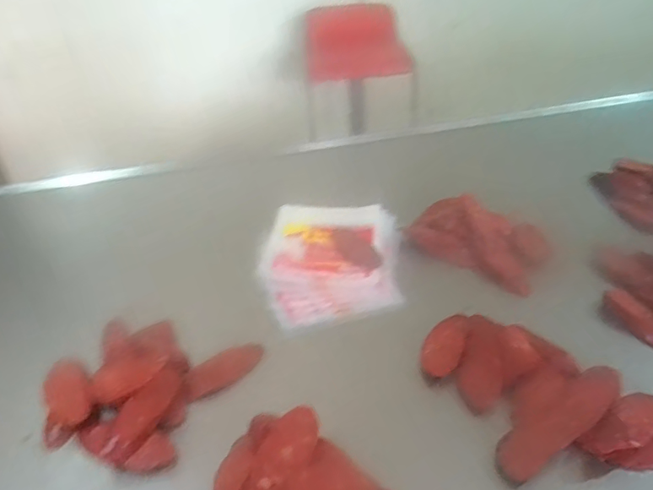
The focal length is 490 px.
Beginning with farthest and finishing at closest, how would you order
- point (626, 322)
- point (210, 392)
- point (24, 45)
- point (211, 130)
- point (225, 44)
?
point (211, 130)
point (225, 44)
point (24, 45)
point (626, 322)
point (210, 392)

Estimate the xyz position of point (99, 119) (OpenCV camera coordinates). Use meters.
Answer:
(-0.946, -0.523, 2.055)

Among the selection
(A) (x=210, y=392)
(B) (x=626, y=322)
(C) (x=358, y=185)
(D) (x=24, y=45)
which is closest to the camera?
(A) (x=210, y=392)

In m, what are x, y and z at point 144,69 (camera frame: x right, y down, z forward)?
(-0.743, -0.716, 2.012)

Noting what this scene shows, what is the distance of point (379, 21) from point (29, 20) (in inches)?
48.83

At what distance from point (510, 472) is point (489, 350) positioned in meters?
0.120

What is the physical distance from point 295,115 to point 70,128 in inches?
36.22

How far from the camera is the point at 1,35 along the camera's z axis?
1717 mm

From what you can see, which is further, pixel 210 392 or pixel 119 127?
pixel 119 127

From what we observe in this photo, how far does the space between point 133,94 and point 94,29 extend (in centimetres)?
27.4

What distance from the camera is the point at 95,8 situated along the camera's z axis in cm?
182.8

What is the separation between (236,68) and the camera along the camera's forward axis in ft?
6.781

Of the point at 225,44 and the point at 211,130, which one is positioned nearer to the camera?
the point at 225,44

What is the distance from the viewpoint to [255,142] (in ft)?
7.242

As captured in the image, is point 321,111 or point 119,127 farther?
point 119,127

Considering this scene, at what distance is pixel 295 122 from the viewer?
2.130 meters

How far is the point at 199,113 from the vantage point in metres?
2.165

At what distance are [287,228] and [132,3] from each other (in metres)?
1.586

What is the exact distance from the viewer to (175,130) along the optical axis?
2.183 metres

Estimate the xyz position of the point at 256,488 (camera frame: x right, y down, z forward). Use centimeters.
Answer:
(-5.4, 18.7, 37.9)

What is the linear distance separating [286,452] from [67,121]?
1996mm

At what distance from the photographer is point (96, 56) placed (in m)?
1.914

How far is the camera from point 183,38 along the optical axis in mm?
1975
